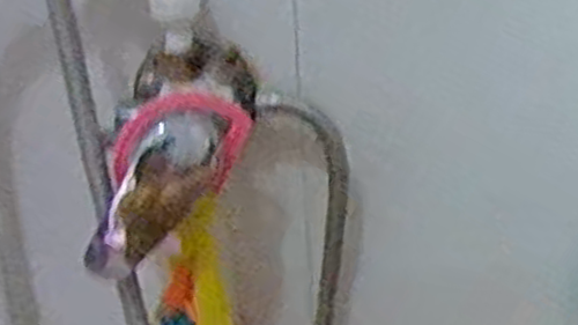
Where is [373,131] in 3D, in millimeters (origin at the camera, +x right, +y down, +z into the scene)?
(59, -22, 596)

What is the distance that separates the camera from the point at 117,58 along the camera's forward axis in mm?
502

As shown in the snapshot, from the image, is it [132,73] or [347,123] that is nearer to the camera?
[132,73]

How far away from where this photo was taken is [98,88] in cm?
49.3

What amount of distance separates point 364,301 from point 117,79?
257 mm

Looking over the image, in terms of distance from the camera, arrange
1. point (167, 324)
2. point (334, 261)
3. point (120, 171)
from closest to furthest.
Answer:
1. point (120, 171)
2. point (167, 324)
3. point (334, 261)

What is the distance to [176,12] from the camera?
0.51 meters

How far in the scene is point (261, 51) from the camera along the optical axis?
0.55 metres

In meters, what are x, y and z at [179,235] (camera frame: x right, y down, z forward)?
(-0.066, 0.044, 0.516)

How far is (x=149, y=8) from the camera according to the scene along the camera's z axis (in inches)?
19.81

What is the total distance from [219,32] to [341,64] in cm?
8.9

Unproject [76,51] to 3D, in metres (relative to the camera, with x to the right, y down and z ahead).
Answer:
(-0.118, -0.062, 0.474)

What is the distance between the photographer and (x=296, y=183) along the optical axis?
58.7 centimetres

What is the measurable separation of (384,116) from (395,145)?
0.079 feet

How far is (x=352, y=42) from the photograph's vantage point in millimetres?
569

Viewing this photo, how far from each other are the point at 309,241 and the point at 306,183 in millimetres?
48

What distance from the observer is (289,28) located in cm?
54.9

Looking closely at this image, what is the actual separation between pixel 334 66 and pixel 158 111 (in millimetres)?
136

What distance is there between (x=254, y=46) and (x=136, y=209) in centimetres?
12.7

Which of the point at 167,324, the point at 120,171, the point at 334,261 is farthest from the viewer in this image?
the point at 334,261

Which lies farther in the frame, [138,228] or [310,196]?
[310,196]

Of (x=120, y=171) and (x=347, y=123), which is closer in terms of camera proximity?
(x=120, y=171)

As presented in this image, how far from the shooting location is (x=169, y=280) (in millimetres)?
526
